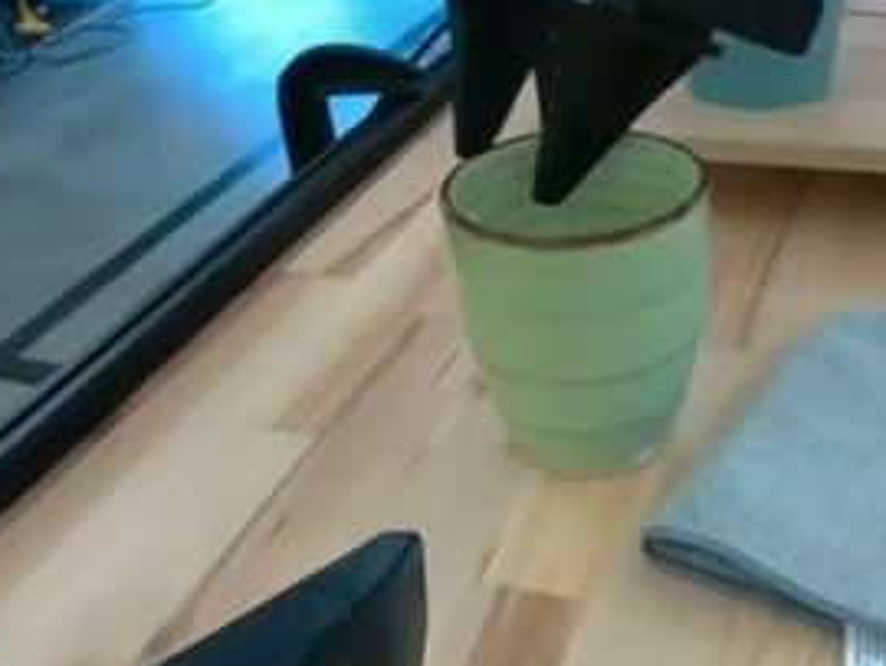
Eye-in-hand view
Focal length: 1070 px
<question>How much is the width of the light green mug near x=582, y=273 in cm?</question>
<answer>about 8.0 centimetres</answer>
